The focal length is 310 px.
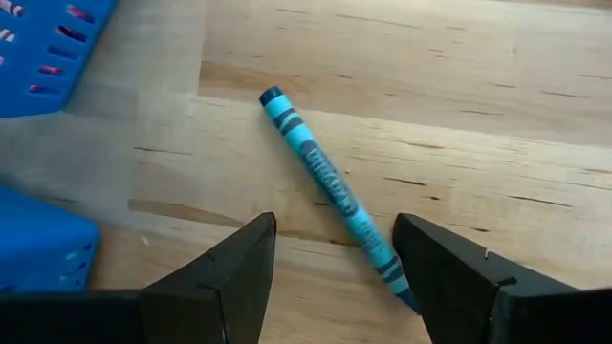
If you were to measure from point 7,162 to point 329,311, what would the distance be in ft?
0.463

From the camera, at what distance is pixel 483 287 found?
0.202 ft

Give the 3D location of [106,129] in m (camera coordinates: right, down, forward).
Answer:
(-0.080, -0.016, 0.119)

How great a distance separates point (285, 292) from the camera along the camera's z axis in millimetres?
117

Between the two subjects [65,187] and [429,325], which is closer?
[429,325]

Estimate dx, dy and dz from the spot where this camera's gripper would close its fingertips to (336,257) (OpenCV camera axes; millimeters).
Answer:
(-2, 13, 5)

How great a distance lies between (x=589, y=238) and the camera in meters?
0.105

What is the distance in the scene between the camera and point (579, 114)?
0.338 ft

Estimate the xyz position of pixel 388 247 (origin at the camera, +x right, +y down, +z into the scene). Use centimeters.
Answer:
(2.7, 2.7, 10.9)

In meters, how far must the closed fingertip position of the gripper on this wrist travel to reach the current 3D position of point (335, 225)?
0.005

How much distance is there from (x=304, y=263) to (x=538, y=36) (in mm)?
113

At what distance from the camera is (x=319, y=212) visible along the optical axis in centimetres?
11.4

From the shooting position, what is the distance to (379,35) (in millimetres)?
108

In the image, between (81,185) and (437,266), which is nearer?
(437,266)

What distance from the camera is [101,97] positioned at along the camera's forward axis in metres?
0.118

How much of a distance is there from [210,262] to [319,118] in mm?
64

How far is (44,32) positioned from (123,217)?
6.7cm

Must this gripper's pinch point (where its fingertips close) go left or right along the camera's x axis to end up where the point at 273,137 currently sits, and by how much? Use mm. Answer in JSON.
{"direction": "left", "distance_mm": 25}

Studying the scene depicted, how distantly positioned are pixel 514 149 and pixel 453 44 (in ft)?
0.137

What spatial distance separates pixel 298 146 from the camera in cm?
10.6

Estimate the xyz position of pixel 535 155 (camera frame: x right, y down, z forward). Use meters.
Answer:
(0.077, -0.005, 0.105)

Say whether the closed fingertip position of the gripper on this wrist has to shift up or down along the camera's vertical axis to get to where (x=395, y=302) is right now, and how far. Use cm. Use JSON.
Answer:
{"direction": "down", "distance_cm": 3.0}

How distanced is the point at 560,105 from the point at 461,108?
0.032 m

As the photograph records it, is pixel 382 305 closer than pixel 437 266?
No

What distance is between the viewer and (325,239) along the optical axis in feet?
0.374
